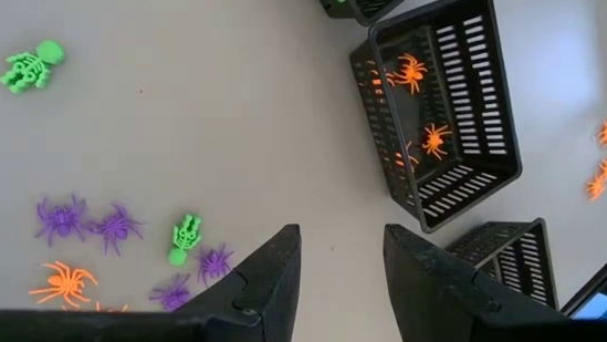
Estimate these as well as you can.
Input: Which one is more in the foreground, the orange spider at (62, 282) or the point at (471, 280)?
Output: point at (471, 280)
Input: What is the distance between the camera and the green skeleton at (186, 238) in centimetres? Digits only.
Output: 25
Input: Of the point at (452, 7) and the point at (529, 125), which one is farther from the camera?
Output: point at (529, 125)
